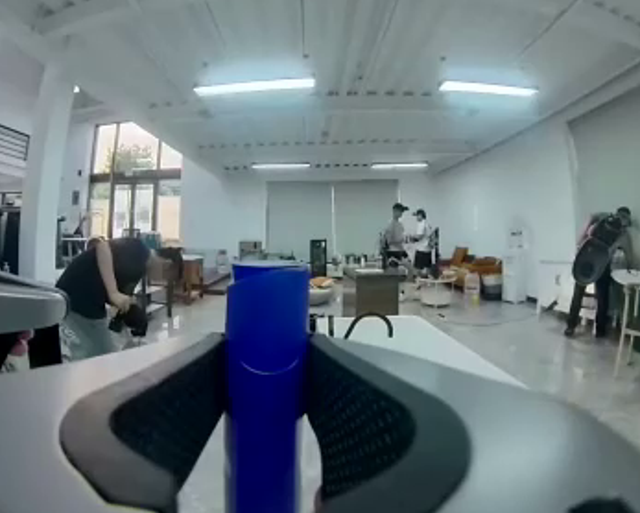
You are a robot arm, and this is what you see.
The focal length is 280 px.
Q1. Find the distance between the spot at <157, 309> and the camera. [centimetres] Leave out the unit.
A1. 347.7

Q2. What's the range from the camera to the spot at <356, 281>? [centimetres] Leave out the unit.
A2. 303.0

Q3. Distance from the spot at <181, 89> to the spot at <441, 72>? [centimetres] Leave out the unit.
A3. 312.7

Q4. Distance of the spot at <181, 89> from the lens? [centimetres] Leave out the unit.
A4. 267.7

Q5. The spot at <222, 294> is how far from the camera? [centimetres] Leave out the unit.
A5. 526.7

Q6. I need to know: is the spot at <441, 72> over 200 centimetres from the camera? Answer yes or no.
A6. yes

